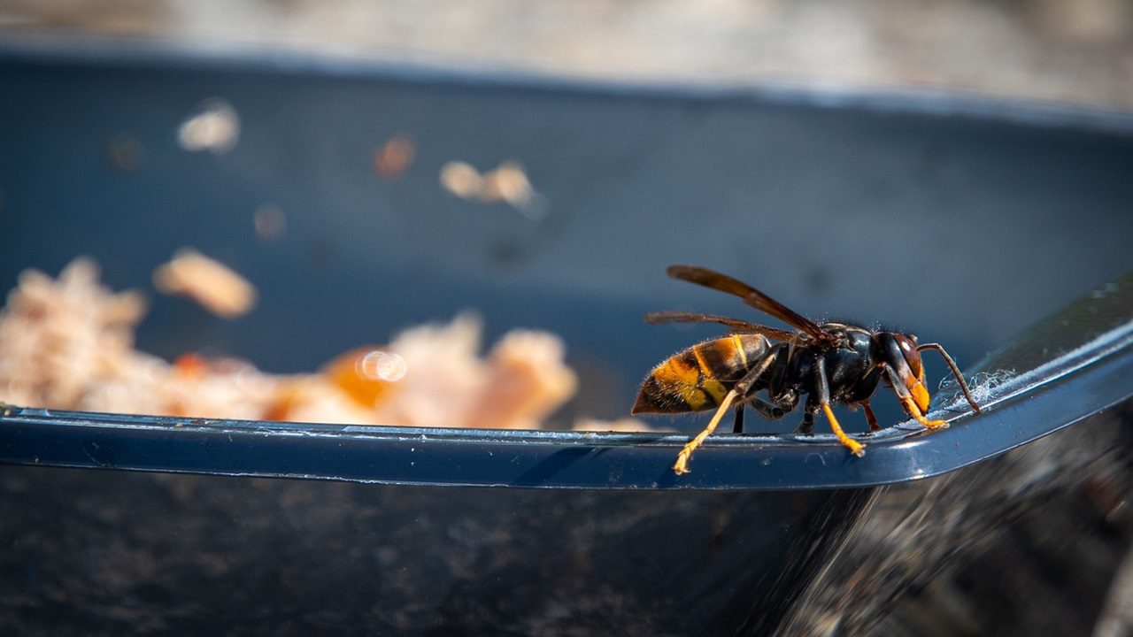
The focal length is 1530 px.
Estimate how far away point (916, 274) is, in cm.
14.4
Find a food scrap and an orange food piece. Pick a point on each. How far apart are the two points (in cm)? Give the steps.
Food scrap: at (206, 283), depth ~ 15.6 cm
Orange food piece: at (366, 374), depth ~ 14.8 cm
Offset in the image plane ~ 2.0 cm
Depth offset = 15.6 - 14.8 = 0.8 cm
Straight-line distance = sqrt(offset in the image plane**2 + depth offset**2) = sqrt(2.0**2 + 0.8**2) = 2.2 cm
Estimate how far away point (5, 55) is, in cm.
15.8
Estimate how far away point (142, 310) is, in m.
0.158
